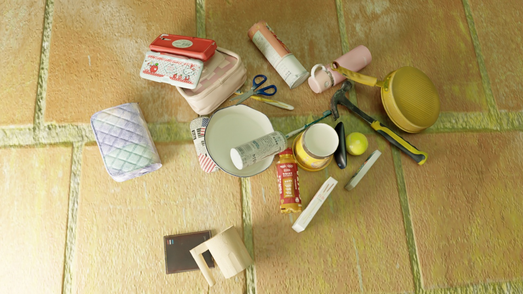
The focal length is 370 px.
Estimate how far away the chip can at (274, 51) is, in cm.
110.9
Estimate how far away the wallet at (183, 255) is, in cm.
95.7
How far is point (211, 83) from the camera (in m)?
1.028
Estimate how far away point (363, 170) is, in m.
1.029
